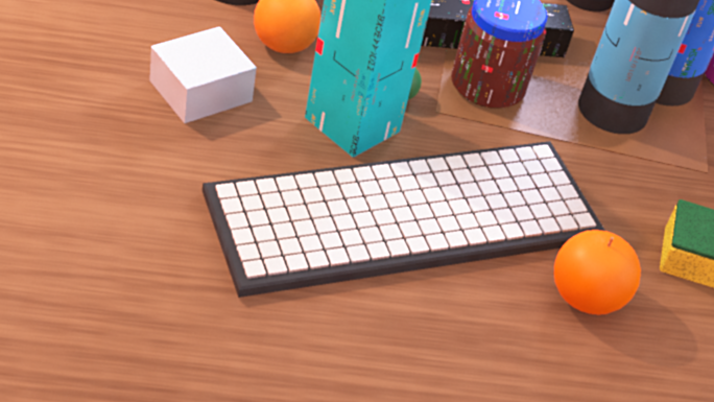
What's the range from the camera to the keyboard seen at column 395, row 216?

Roughly 112.9 cm.

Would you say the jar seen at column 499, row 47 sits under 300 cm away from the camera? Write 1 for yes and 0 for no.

1

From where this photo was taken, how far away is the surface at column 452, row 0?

Roughly 134.0 cm.

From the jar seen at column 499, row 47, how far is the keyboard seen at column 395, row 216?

Roughly 21.7 cm.

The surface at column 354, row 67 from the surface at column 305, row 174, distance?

Roughly 10.9 cm.

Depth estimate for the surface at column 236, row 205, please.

Roughly 110.5 cm.

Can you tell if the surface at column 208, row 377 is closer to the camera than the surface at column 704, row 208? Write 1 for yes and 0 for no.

1

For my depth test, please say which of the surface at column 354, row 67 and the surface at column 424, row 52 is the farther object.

The surface at column 424, row 52.

